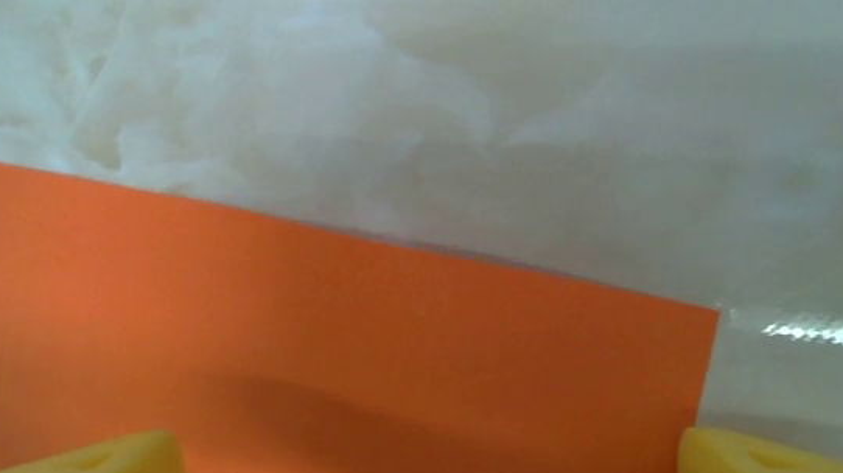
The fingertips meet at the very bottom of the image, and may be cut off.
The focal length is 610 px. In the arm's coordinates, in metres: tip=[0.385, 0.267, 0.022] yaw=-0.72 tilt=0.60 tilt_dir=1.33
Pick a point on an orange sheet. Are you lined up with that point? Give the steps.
Orange sheet: at (402, 420)
Going straight down, the gripper lands at: (444, 445)
Gap right in the image ≈ -0.008 m
Gap up in the image ≈ 0.003 m
Image right, in the arm's axes = (cos(yaw), sin(yaw)) = (cos(-0.72), sin(-0.72)) = (0.752, -0.659)
Image up, in the arm's axes = (-sin(yaw), cos(yaw)) = (0.659, 0.752)
Move = gap right · image right + gap up · image up = -0.008 · (0.752, -0.659) + 0.003 · (0.659, 0.752) = (-0.004, 0.008) m
Target = tip + move = (0.385, 0.267) + (-0.004, 0.008) = (0.381, 0.275) m
Distance to move = √((-0.004)² + 0.008²) = 0.009 m
Lined up (within 0.02 m)? 0.009 < 0.02, so yes
